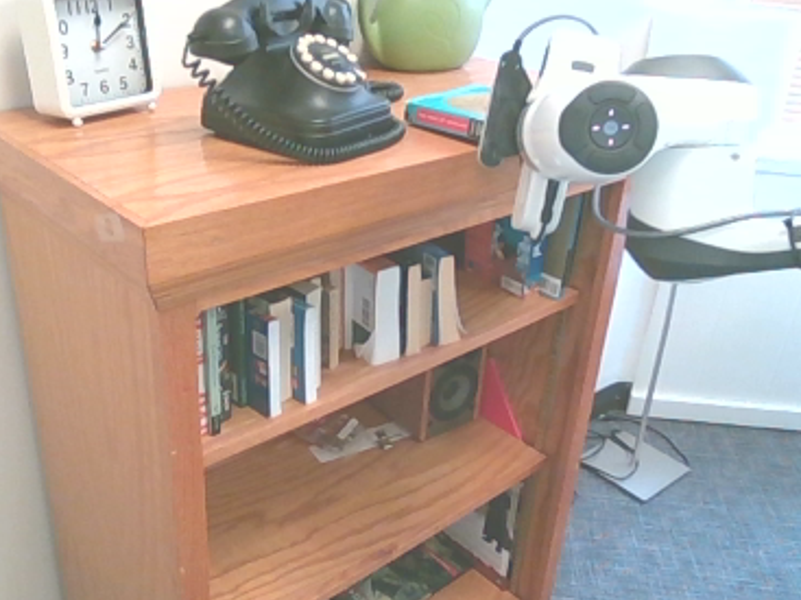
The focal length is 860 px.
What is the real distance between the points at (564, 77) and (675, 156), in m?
0.143
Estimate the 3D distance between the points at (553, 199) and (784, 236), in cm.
21.6
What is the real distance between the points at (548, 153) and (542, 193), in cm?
14.2
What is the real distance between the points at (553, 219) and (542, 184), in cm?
3.6
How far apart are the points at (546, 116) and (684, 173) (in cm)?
11.8
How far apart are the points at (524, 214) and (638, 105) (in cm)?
21.0
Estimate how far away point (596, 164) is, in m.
0.652
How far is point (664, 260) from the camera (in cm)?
70.2
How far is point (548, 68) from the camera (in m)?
0.779
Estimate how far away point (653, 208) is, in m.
0.703
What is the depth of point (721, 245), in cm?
68.3
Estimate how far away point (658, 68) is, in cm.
67.9
